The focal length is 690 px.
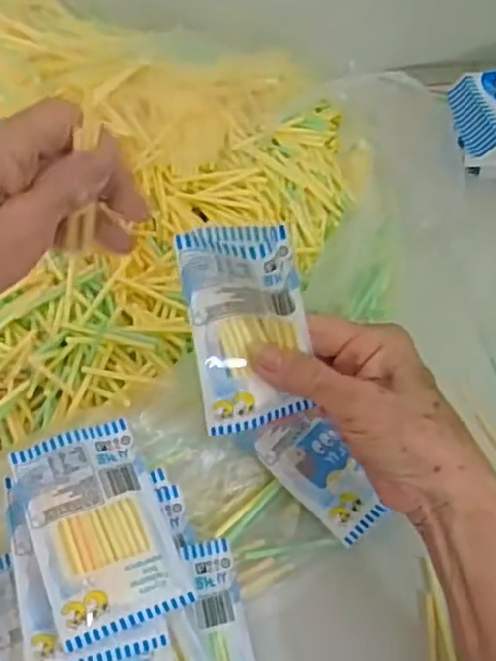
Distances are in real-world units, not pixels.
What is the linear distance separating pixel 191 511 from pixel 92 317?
0.476 feet

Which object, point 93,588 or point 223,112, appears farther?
point 223,112

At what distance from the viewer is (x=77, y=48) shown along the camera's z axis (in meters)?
0.542

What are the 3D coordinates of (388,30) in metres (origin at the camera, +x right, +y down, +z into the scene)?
(0.129, -0.277, 0.665)

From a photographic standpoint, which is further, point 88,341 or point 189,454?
point 88,341

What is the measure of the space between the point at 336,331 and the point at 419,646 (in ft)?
0.559

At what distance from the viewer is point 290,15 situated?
2.186 feet

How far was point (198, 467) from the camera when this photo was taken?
0.385 m

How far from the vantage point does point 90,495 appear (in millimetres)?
348

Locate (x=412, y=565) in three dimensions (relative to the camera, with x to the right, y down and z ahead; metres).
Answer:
(0.090, 0.128, 0.377)

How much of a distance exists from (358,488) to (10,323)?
25.3 centimetres

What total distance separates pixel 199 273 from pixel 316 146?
0.788 ft

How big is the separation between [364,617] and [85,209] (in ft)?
0.837

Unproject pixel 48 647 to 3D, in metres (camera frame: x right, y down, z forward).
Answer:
(-0.093, 0.149, 0.313)

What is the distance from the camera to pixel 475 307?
0.472 metres

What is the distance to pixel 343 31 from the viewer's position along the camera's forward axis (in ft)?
2.183

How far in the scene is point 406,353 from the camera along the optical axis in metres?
0.332

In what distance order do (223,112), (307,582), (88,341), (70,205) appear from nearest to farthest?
1. (70,205)
2. (307,582)
3. (88,341)
4. (223,112)

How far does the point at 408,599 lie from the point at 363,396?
5.07 inches

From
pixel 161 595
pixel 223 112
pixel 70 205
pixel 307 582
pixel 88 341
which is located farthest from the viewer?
pixel 223 112

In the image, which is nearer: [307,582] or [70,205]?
[70,205]

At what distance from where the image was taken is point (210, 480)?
386 millimetres

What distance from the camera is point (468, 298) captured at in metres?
0.475
